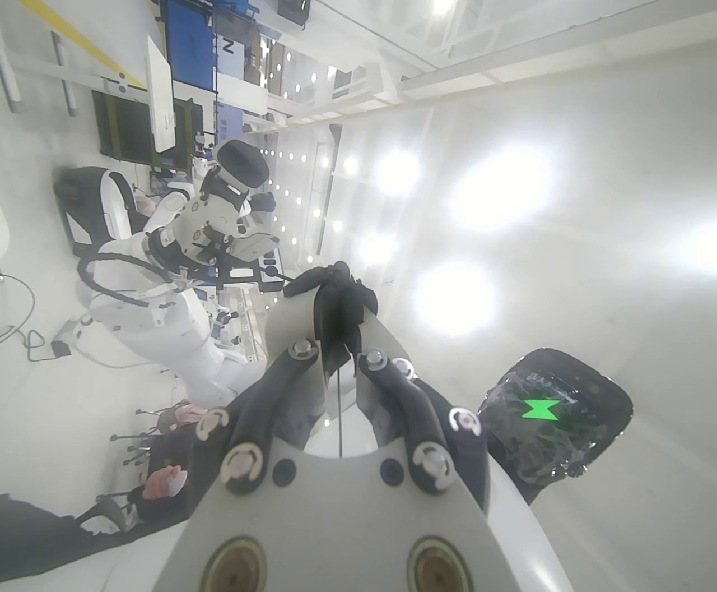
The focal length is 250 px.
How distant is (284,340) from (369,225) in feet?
19.213

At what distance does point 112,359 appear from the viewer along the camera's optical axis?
2598 millimetres

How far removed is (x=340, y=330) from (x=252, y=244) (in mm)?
182

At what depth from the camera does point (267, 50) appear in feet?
18.734

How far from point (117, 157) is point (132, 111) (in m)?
0.468

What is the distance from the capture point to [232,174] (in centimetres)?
27.6

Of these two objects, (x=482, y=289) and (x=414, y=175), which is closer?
(x=482, y=289)

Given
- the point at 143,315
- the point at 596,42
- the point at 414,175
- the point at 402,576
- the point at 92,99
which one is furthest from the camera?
the point at 414,175

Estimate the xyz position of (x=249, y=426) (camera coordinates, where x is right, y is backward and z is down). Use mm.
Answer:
(-25, -66, 35)

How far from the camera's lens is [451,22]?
437.8 centimetres

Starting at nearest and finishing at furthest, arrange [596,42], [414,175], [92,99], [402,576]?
1. [402,576]
2. [92,99]
3. [596,42]
4. [414,175]

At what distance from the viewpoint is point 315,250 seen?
6.994 m

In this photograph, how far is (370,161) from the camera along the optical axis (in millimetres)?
5685

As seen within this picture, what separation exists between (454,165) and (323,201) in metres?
3.416

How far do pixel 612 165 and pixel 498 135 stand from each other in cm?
150.5

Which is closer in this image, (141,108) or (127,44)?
(141,108)

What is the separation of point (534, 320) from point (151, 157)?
5.262m

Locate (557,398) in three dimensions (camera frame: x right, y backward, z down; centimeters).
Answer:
(33.6, -39.5, 16.5)

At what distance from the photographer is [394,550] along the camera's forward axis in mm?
47

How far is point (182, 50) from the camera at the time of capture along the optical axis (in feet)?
14.545

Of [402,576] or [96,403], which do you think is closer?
[402,576]

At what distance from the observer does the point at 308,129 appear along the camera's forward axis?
6893 millimetres

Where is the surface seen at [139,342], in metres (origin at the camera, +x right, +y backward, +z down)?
(-0.288, -0.351, 0.068)
